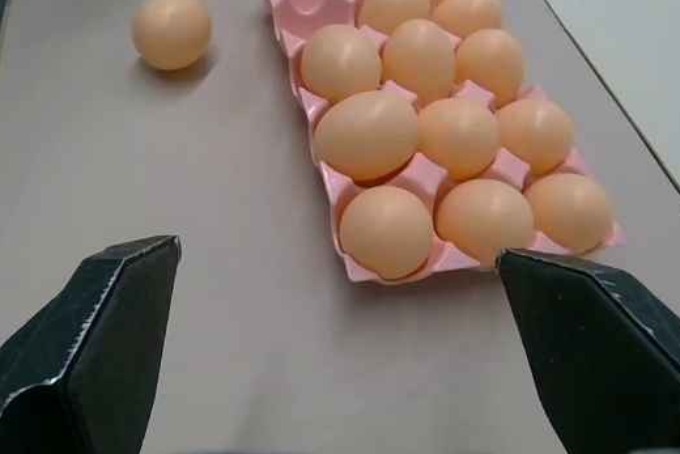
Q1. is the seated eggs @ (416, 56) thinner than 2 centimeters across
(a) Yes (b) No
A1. b

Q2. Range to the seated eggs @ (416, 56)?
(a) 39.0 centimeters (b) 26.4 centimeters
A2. b

